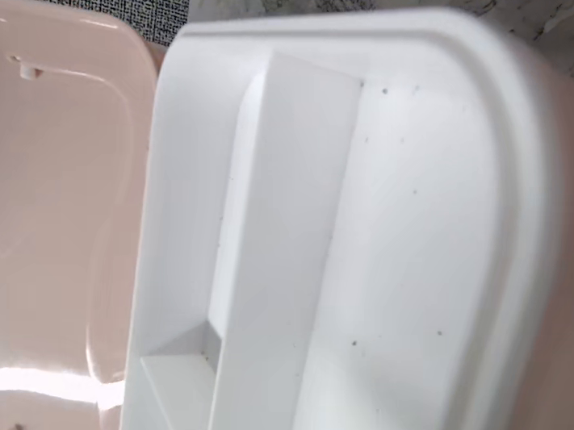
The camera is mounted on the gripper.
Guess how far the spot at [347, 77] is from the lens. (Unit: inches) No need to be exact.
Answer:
5
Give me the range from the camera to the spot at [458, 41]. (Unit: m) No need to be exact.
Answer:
0.07
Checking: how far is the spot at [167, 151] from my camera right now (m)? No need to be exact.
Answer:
0.16
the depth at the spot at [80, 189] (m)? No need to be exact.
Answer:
0.24
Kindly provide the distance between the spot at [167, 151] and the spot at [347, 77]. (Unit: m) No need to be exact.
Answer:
0.06
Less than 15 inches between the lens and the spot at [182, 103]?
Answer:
yes
